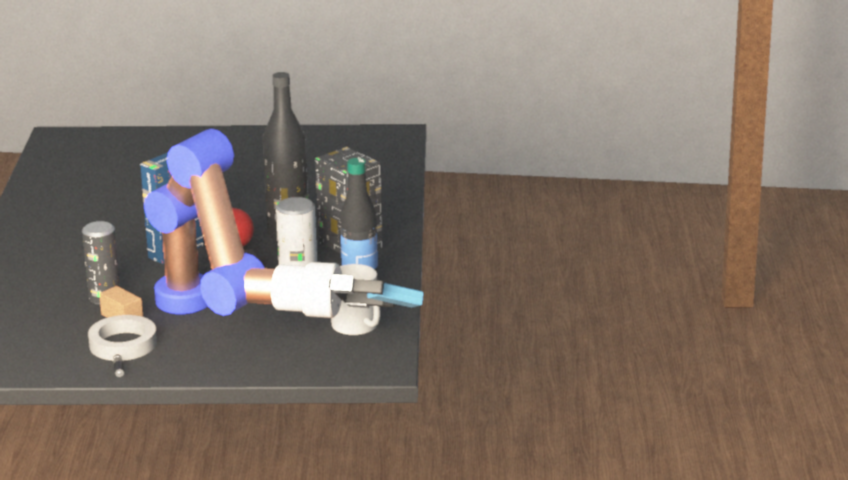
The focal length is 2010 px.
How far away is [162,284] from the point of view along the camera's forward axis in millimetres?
3352

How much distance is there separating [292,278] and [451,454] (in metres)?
1.432

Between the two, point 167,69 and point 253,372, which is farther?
point 167,69

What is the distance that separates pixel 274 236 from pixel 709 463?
129.5 cm

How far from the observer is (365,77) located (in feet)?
18.654

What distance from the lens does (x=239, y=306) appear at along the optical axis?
10.206 feet

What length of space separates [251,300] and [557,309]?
6.575 feet

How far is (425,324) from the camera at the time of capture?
4963mm

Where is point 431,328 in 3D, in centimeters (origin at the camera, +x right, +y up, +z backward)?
(1.8, -21.8, -494.4)

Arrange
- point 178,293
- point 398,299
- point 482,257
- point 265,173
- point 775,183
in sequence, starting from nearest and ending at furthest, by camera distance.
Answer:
1. point 398,299
2. point 178,293
3. point 265,173
4. point 482,257
5. point 775,183

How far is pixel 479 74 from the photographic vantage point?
18.481 ft

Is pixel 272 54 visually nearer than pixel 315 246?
No

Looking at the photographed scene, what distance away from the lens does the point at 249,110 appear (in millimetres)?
5782

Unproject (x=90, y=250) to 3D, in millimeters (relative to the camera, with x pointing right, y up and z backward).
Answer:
(-551, -17, -3317)

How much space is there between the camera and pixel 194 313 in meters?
3.333

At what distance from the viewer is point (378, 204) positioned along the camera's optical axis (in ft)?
11.488

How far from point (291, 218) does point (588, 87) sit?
234.3 centimetres
